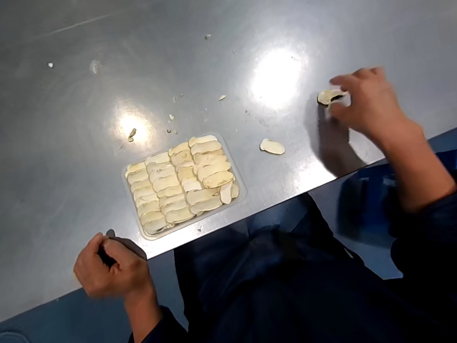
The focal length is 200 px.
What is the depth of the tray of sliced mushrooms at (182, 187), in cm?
34.9
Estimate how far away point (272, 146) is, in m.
0.37
